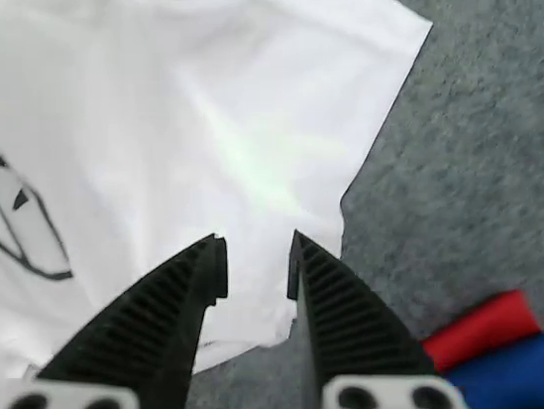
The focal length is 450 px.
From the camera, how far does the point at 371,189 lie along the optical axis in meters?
0.223

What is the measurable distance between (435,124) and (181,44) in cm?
12.2

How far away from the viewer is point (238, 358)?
24.9 centimetres

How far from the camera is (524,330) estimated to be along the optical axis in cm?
23.9

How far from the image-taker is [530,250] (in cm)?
24.6

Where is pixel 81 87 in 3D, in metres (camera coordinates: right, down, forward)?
(-0.082, -0.050, 0.190)

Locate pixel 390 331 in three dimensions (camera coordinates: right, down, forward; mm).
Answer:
(24, 26, 95)

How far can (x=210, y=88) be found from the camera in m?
0.197

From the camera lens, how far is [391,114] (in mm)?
210

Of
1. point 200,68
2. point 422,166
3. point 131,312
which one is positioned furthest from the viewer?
point 422,166

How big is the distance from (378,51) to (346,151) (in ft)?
0.153

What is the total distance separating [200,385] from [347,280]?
6.78 inches

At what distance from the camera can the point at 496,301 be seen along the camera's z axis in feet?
0.792

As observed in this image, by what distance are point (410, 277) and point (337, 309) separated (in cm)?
15.5

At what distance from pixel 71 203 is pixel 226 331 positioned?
0.103m

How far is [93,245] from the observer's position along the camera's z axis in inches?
8.52

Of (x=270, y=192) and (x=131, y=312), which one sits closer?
(x=131, y=312)

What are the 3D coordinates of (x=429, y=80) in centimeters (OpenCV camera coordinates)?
(7.2, -5.6, 20.7)

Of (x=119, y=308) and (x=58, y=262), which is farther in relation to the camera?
(x=58, y=262)

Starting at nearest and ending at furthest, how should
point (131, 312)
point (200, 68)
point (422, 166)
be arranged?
point (131, 312) → point (200, 68) → point (422, 166)

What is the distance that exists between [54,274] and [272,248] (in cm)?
10.8

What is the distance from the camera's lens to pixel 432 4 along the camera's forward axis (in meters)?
0.195

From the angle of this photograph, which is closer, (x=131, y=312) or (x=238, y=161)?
(x=131, y=312)
